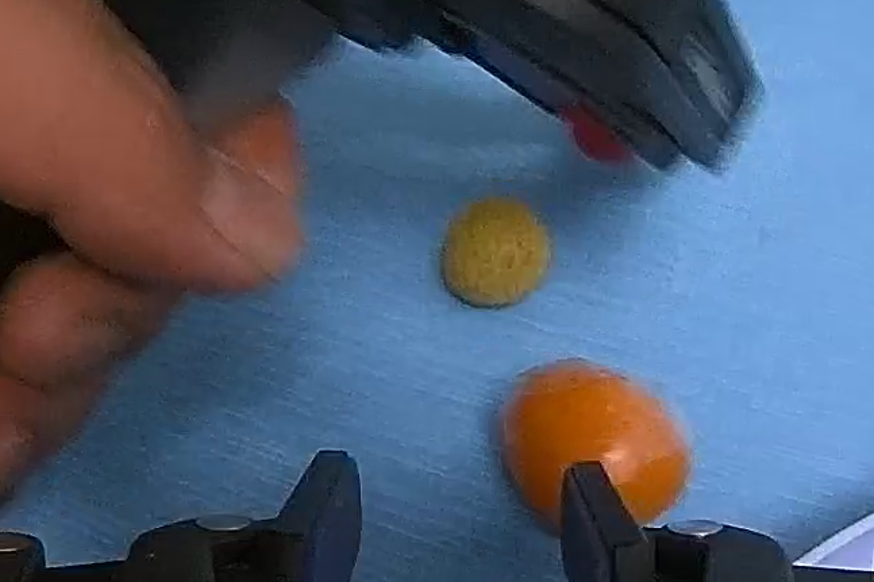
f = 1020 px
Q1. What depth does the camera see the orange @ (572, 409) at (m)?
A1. Maybe 0.206 m.

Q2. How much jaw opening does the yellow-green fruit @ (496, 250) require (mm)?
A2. Probably around 27 mm.

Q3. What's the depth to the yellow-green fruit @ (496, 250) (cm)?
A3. Depth: 24.7 cm.

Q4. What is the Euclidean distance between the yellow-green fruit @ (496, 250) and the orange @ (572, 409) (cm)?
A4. Approximately 5.4 cm.

